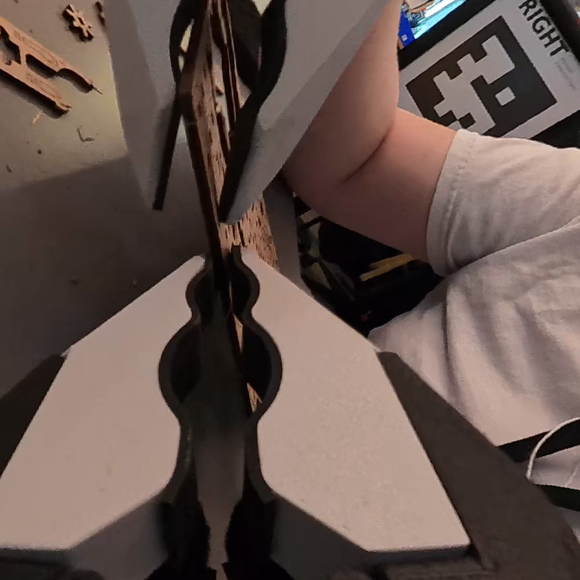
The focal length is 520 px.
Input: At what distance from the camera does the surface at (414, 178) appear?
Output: Roughly 16.1 inches
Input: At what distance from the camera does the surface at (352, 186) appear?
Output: Roughly 16.6 inches
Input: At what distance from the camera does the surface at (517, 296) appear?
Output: Roughly 15.1 inches
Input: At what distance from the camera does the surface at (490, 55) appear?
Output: Roughly 31.5 inches
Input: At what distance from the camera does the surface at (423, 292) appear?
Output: Roughly 77.7 inches
